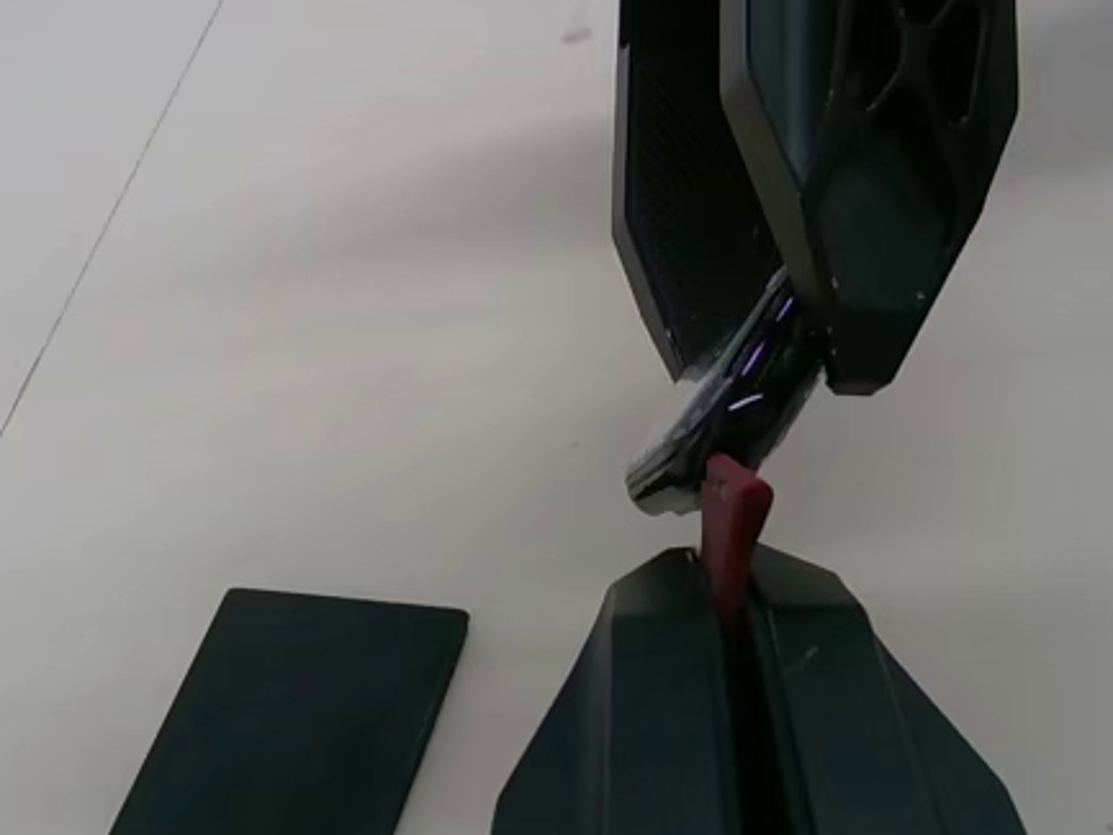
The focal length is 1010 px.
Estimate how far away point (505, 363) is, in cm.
23.2
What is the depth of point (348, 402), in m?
0.241
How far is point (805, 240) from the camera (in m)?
0.085
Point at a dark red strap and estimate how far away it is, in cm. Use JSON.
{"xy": [733, 507], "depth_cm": 8.4}
